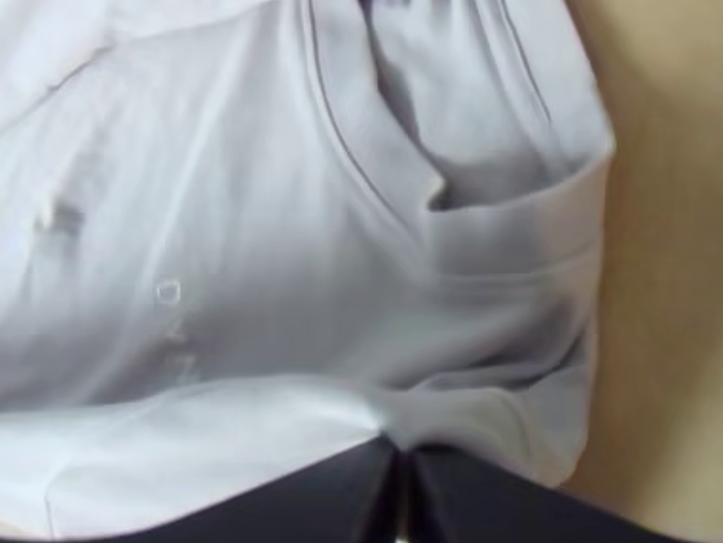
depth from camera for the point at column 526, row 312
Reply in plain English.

Looks like 17.5 cm.

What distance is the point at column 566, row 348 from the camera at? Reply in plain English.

The point at column 566, row 348 sits about 17.5 cm away.

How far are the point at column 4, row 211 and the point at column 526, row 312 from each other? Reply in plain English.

Straight line: 24.4 cm.

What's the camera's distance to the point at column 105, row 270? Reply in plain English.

Somewhere near 25.3 cm.

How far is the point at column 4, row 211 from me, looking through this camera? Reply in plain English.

That's 28.0 cm.

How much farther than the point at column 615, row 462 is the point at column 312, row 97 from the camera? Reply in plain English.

The gap is 3.3 cm.

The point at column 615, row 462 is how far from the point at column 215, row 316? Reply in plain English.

They're about 14.4 cm apart.

